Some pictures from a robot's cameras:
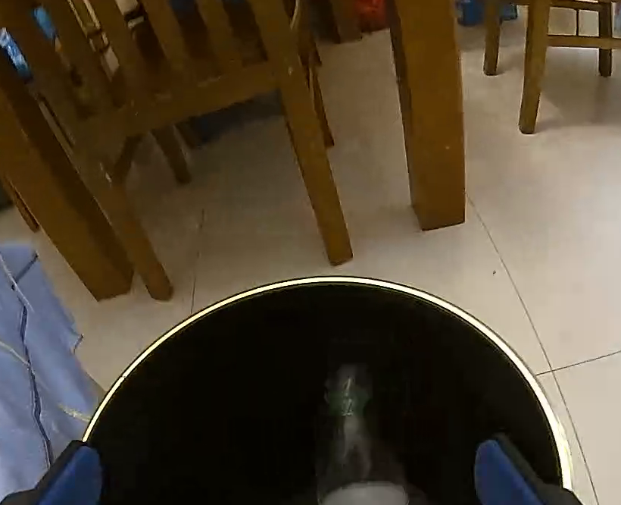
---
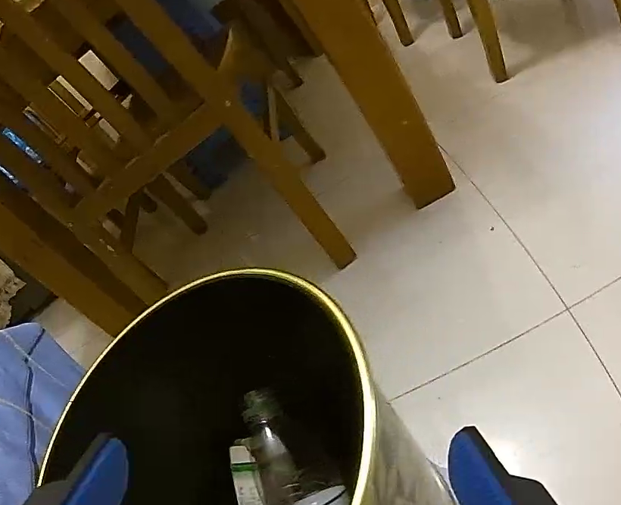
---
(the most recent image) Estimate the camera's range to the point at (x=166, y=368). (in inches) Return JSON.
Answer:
{"value_in": 12.8}
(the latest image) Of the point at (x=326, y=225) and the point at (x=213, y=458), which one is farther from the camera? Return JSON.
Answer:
{"value": "point at (x=326, y=225)"}
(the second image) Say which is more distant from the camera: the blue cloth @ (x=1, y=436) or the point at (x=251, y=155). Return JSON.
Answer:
{"value": "point at (x=251, y=155)"}
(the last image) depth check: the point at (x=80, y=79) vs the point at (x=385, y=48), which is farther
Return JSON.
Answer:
{"value": "point at (x=385, y=48)"}
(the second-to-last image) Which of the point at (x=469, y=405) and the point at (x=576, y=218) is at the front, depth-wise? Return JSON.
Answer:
{"value": "point at (x=469, y=405)"}
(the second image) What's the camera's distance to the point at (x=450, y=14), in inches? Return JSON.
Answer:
{"value_in": 51.5}
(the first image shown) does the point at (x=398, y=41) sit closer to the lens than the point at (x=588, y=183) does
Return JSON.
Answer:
{"value": true}
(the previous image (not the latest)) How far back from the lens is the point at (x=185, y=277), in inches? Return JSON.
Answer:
{"value_in": 38.1}
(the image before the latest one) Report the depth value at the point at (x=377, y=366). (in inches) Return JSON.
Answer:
{"value_in": 11.2}
